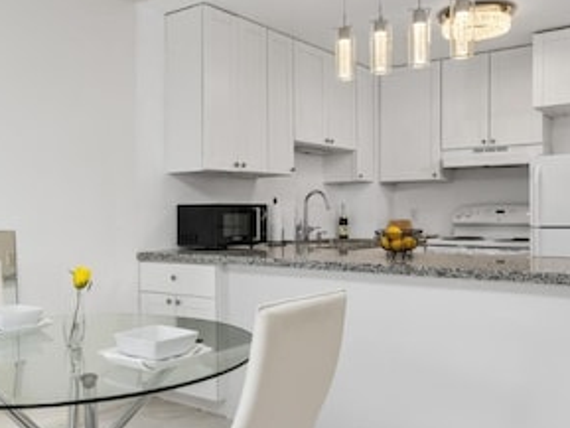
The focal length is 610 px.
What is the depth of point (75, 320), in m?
2.12
